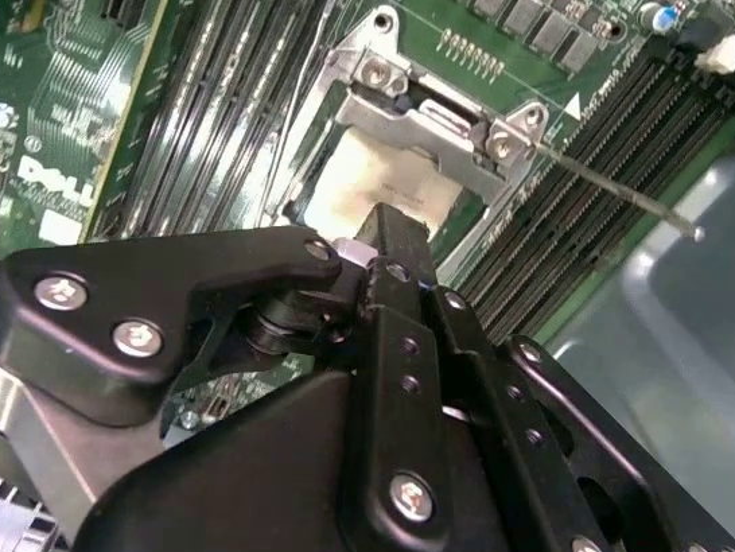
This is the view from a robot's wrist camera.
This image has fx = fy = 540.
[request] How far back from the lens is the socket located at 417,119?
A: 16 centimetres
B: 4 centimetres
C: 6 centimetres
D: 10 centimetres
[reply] A
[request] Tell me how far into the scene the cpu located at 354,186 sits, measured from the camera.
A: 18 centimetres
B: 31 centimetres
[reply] A
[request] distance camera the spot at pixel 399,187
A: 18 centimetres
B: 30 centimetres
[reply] A
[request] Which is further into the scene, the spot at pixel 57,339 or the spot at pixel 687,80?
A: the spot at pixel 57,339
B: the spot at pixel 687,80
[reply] B
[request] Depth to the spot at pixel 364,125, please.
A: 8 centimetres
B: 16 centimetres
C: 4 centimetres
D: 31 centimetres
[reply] B
